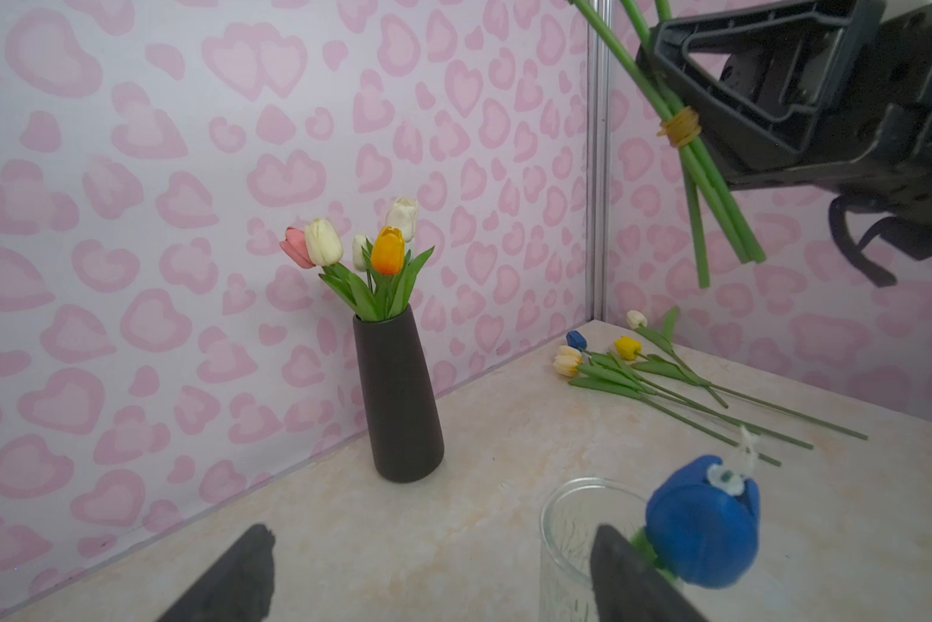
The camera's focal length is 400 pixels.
Please work out how wide the black vase is. I need it in centimeters.
=> 8.6 cm
longest dimension the black vase
I need it in centimeters.
=> 20.5 cm
Need the closer of the black vase and the blue tulip at (701, 526) to the camera.
=> the blue tulip
Checking: how far is the orange tulip at (389, 253) from my camera right now? I need it in centimeters.
=> 37.4 cm
